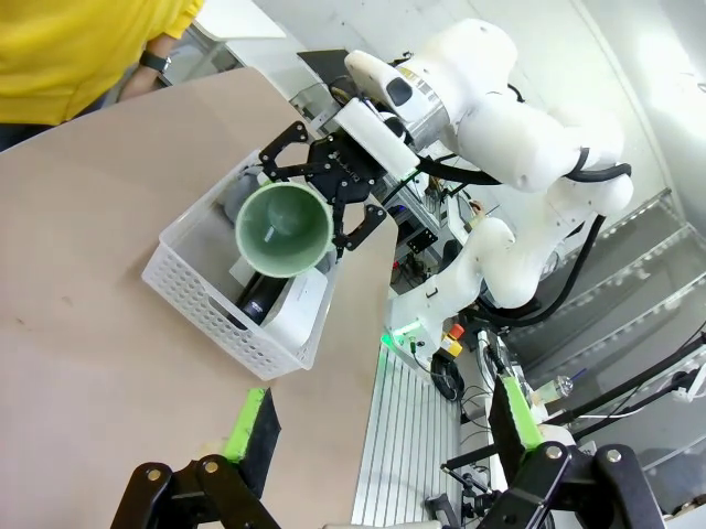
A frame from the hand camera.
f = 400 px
1. Estimate how far from the lens the surface at (440, 381) is. [centimetres]
106.8
2. What's the camera depth reading for the surface at (254, 237) (centimetres)?
38.0
3. depth of the surface at (313, 447)
[centimetres]
46.4
4. Of the surface at (418, 141) and the surface at (412, 50), which one is farther from the camera?
surface at (412, 50)
5. Tell me the distance between the camera and the surface at (355, 58). [centimetres]
35.0
